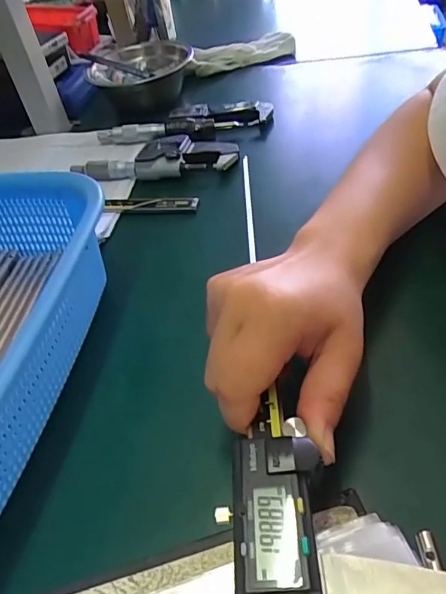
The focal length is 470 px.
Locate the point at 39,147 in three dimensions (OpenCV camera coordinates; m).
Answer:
(-0.193, -0.157, 0.500)

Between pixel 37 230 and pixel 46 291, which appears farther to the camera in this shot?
pixel 37 230

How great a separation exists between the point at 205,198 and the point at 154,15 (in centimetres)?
38.2

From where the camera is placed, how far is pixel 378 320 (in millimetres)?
288

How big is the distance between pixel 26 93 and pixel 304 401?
0.442 m

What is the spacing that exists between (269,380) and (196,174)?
274mm

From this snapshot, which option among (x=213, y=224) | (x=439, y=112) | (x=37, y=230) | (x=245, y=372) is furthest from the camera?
(x=213, y=224)

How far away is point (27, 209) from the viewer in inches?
13.54

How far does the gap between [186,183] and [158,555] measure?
312 mm

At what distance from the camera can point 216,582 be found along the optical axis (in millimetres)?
185

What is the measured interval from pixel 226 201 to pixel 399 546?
1.005ft

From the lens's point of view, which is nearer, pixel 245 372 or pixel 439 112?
pixel 245 372

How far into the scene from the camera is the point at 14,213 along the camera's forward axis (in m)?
0.349

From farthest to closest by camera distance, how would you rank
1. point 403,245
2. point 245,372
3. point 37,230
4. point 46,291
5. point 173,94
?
point 173,94 > point 37,230 > point 403,245 > point 46,291 > point 245,372

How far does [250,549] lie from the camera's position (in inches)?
6.49

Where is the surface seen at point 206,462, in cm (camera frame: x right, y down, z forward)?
(-0.9, 8.9, 25.5)

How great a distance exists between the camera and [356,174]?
1.026 ft

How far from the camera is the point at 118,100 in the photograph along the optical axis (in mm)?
506

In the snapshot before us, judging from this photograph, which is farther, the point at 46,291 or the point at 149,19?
the point at 149,19

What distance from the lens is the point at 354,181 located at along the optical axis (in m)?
0.307

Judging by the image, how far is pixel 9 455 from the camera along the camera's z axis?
0.769 feet

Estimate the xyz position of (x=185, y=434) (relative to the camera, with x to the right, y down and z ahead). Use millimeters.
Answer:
(-21, 79, 272)

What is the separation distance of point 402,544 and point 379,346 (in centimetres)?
11.5
